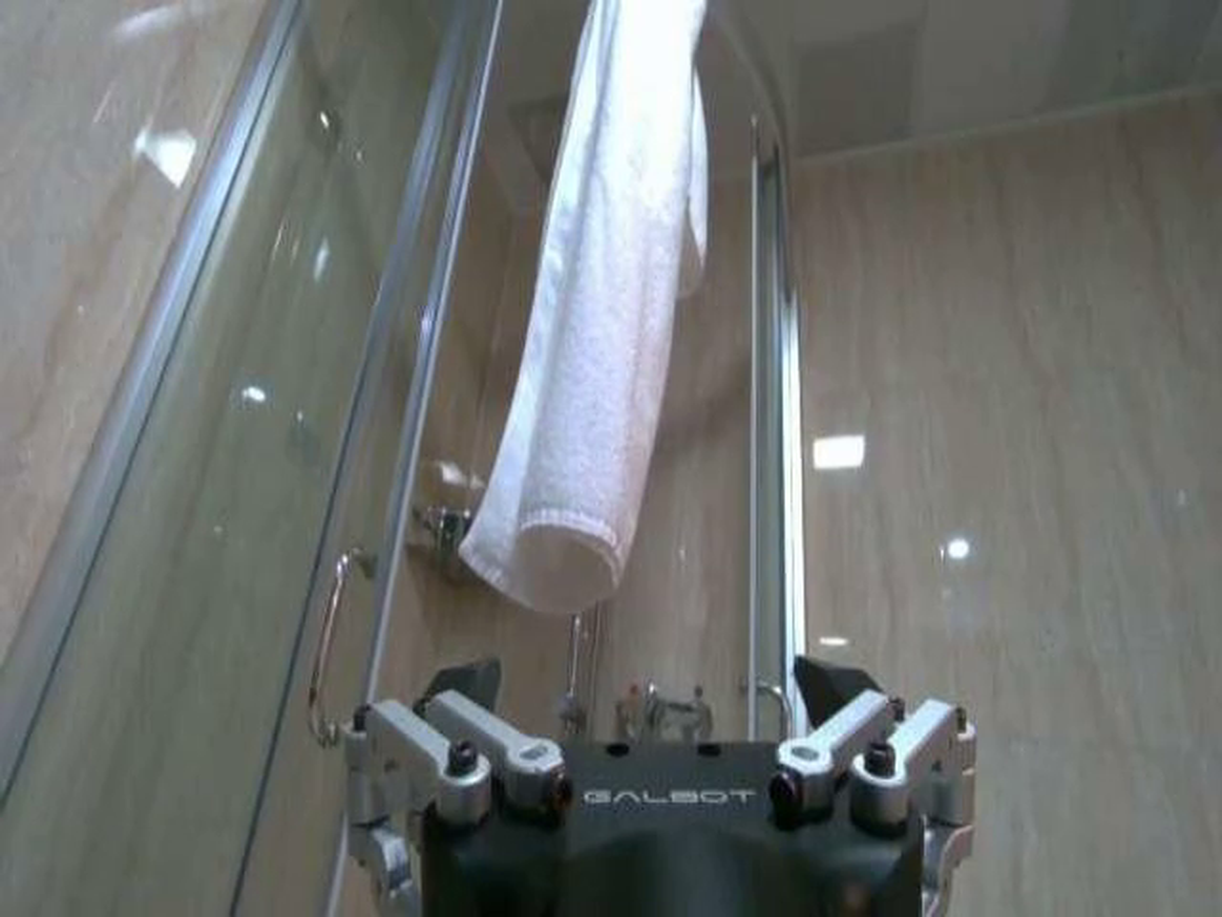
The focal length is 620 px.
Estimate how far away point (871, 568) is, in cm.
132.9
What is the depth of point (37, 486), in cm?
74.5
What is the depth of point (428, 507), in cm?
147.7
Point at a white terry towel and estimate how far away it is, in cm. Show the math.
Pixel: (625, 230)
Endpoints: (536, 285), (672, 317)
Size in pixels = √((672 − 536)² + (317 − 285)²) = 140 px
Actual size ≈ 16.3 cm
Distance from the camera = focal length × actual size / size in pixels = 620 × 16.3 / 140 = 72.2 cm
